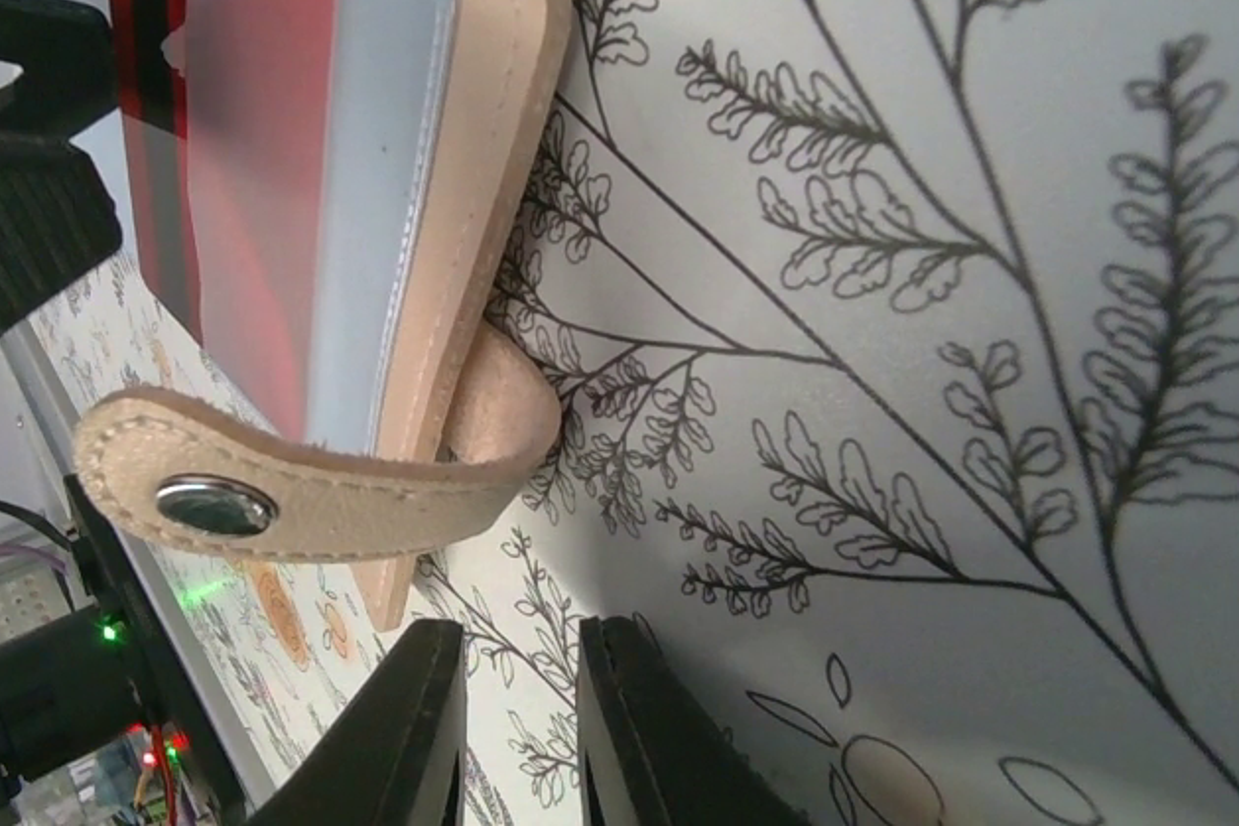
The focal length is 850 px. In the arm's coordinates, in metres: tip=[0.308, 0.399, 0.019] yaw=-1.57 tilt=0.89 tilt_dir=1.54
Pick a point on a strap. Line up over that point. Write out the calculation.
Strap: at (363, 509)
Where the gripper would land: (587, 629)
Error right in the image ≈ 0.002 m
Error up in the image ≈ 0.030 m
Image right, in the arm's axes = (cos(yaw), sin(yaw)) = (cos(-1.57), sin(-1.57)) = (0.001, -1.000)
Image up, in the arm's axes = (-sin(yaw), cos(yaw)) = (1.000, 0.001)
Move = error right * image right + error up * image up = 0.002 * (0.001, -1.000) + 0.030 * (1.000, 0.001) = (0.030, -0.002) m
Goal = tip + move = (0.308, 0.399) + (0.030, -0.002) = (0.338, 0.397) m
Length of the move = sqrt(0.030^2 + (-0.002)^2) = 0.030 m
Lined up already (within 0.02 m)? 0.030 >= 0.02, so no
